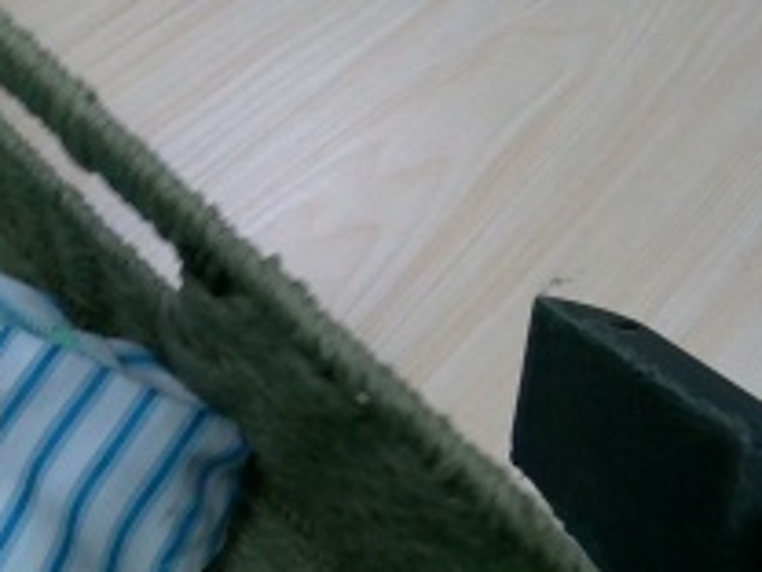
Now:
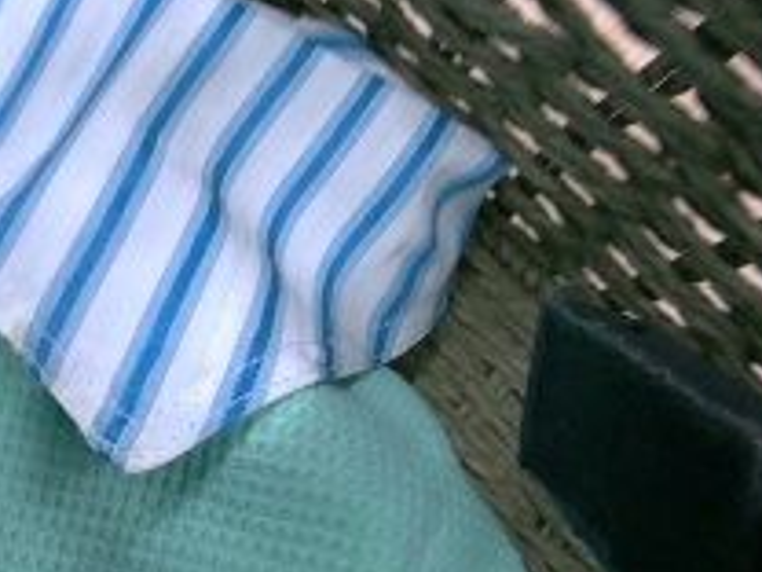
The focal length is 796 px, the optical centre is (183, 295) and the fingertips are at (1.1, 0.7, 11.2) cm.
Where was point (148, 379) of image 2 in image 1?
out of view
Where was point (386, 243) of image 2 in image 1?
[161, 507]
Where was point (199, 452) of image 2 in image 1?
out of view
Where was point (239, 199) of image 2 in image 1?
[49, 485]
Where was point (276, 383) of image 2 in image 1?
out of view
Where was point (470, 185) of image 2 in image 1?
[226, 461]
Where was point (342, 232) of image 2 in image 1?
[129, 501]
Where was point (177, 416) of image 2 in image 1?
out of view
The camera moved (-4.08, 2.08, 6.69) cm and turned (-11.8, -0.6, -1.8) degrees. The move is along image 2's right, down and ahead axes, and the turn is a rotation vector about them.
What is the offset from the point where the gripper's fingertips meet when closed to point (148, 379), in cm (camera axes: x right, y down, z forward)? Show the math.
Match in image 1: out of view, so can't triangulate
Estimated depth: about 12.4 cm
Right of the camera = (x - centre x) * depth / focal length = (148 - 183) * 12.4 / 796 = -0.5 cm
Down from the camera = (y - centre y) * depth / focal length = (379 - 295) * 12.4 / 796 = 1.3 cm
From the fingertips = (right, down, depth) - fingertips = (-0.5, 1.3, 12.4) - (1.1, 0.7, 11.2) = (-1.6, 0.6, 1.2) cm
Is that point where the fingertips would close? maybe
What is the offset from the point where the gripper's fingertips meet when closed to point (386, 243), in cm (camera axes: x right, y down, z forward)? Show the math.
Match in image 1: (161, 507)
Lens distortion: small
Corrected for the turn = (161, 507) rotated by (11.8, 0.6, 1.8) degrees = (166, 338)
Shift in x = 166 - 386 = -220 px
Pixels from centre = 166 - 183 = -17 px
Depth = (focal length * move right - pixels from centre * move ahead) / shift = (796 * (-4.08) - (-17) * 6.69) / (-220) = (-3247.68 - (-113.73)) / (-220) = -3133.95 / (-220) = 14.2 cm
Right of the camera = (x - centre x) * depth / focal length = (386 - 183) * 14.2 / 796 = 3.6 cm
Down from the camera = (y - centre y) * depth / focal length = (243 - 295) * 14.2 / 796 = -0.9 cm
From the fingertips = (right, down, depth) - fingertips = (3.6, -0.9, 14.2) - (1.1, 0.7, 11.2) = (2.5, -1.6, 3.0) cm
Is that point where the fingertips would close? no
